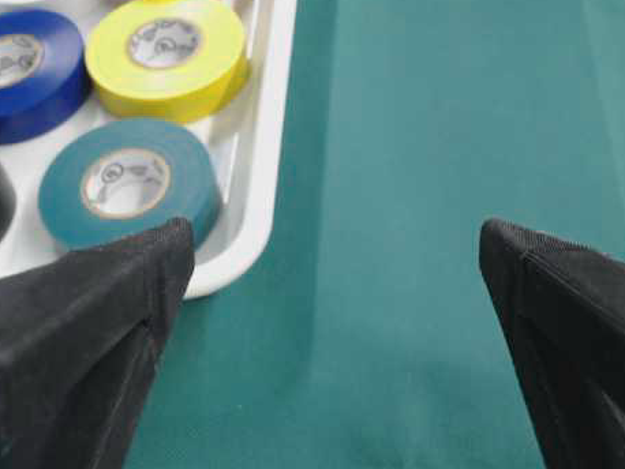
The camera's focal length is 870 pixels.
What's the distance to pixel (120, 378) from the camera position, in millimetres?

138 mm

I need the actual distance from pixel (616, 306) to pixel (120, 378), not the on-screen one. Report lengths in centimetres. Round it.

8 cm

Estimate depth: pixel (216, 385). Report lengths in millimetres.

320 mm

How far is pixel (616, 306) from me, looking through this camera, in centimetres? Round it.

11 cm

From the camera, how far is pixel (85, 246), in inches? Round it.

13 in

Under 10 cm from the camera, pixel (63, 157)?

no

